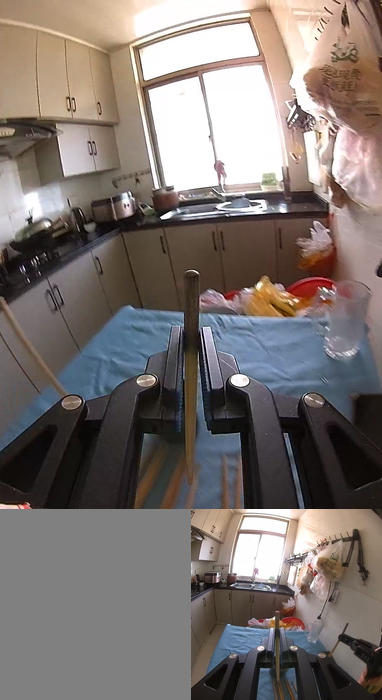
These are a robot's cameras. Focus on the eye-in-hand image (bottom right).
### Can you see whether the blue tablecloth at (x=236, y=641) or the surface at (x=284, y=608) is farther from the camera?
The surface at (x=284, y=608)

### Let me check the distance from the blue tablecloth at (x=236, y=641) to the surface at (x=284, y=608).
1008mm

### In this photo, does the surface at (x=296, y=545) lie less than 3000mm from the point the shot was taken from?
Yes

### Taking depth into account, what's the distance between the surface at (x=296, y=545) and the surface at (x=289, y=535)?
379mm

### How far back from the lens is the surface at (x=289, y=535)?
1623mm

### Between the surface at (x=289, y=669) and the surface at (x=340, y=648), how far is it?
431mm

### Figure out the depth difference between the surface at (x=252, y=586) and the closer surface at (x=346, y=576)
951mm

### How far back from the lens is the surface at (x=289, y=669)?
365mm

